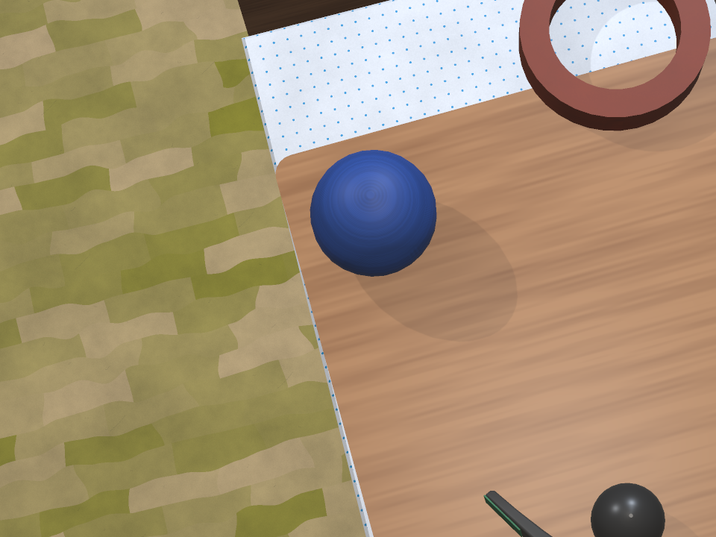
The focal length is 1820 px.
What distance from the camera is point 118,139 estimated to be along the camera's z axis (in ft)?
6.580

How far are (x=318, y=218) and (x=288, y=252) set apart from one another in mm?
962

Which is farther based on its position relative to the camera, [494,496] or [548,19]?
[548,19]

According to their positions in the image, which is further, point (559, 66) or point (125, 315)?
point (125, 315)

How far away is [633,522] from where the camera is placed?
96.4 centimetres

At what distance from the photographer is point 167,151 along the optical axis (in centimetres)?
199.9

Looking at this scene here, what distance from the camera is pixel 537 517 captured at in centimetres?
100.6

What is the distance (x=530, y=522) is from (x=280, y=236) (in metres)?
1.136

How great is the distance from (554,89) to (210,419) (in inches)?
37.58

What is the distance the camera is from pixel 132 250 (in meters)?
1.973

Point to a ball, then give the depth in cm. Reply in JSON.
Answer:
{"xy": [627, 512], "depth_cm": 96.5}

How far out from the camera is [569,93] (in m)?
1.042

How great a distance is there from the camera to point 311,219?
39.87 inches

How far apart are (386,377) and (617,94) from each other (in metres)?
0.209

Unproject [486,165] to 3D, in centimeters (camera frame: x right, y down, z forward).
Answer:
(7.5, -6.0, 105.9)

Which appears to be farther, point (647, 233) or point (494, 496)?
point (647, 233)

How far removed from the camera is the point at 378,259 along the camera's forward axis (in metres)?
0.995

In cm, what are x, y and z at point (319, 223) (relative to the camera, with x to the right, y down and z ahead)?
(-2.1, -2.5, 100.1)
